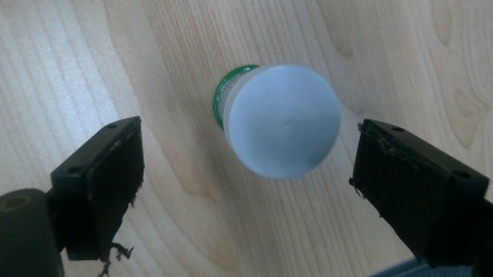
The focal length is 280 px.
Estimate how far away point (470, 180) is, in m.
0.061
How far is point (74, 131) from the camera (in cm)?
14.0
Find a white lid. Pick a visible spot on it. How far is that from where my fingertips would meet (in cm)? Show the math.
Where the fingertips would meet: pixel (243, 137), depth: about 11.2 cm
White lid: pixel (281, 111), depth: about 9.2 cm
Forward = object depth - fingertip depth = 9.2 - 11.2 = -2.0 cm
Right of the fingertips: about 1.1 cm
Down from the fingertips: about -1.0 cm
Straight-line distance = sqrt(forward^2 + right^2 + down^2) = sqrt((-2.0)^2 + 1.1^2 + (-1.0)^2) = 2.5 cm
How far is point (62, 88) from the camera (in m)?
0.135
